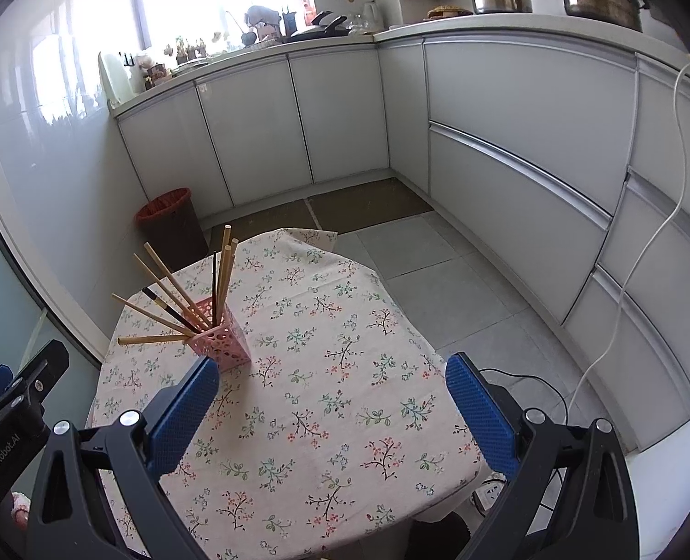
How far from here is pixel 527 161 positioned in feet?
1.76

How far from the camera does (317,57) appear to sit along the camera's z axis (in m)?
0.92

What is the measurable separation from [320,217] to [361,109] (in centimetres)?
55.0

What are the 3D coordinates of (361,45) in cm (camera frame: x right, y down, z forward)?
(8.4, -102.8, 92.4)

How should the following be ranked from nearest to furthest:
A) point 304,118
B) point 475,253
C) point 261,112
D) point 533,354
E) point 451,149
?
point 533,354, point 451,149, point 475,253, point 261,112, point 304,118

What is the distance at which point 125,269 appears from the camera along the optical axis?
2.660 ft

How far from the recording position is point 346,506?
0.25 meters

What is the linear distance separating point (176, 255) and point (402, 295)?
2.987ft

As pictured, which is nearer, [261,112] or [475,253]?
[475,253]

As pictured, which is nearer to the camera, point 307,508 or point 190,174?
point 307,508

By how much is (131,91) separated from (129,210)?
67.3cm

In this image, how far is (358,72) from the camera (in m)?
1.01

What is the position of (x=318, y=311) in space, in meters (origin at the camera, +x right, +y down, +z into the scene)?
(-0.046, 0.055, 0.489)

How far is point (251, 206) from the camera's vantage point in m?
1.31

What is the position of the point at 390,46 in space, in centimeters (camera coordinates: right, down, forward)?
(19.7, -95.6, 85.6)

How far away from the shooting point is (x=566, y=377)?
54.5 centimetres

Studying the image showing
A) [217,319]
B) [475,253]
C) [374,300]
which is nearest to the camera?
[217,319]

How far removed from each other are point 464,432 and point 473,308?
0.53 metres

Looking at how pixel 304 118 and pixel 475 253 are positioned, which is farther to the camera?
pixel 304 118

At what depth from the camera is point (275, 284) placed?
21.85 inches

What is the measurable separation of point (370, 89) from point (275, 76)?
43.3 centimetres

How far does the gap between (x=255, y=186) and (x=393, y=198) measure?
0.66 metres

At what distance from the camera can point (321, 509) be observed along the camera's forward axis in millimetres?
253
